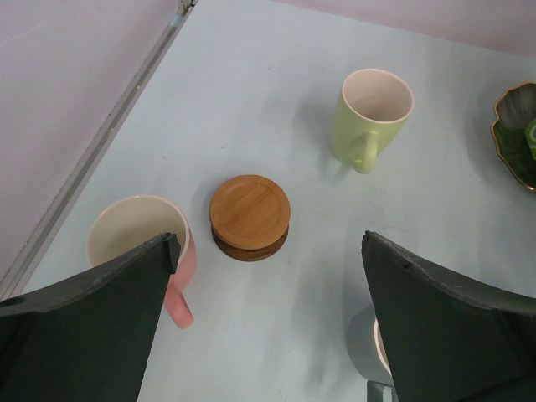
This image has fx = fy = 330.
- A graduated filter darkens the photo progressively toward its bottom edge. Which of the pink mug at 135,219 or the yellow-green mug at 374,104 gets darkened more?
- The pink mug.
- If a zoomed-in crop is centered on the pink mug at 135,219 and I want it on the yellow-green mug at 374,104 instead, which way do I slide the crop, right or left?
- Right.
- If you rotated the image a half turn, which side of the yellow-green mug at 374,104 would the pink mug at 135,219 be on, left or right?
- Right.
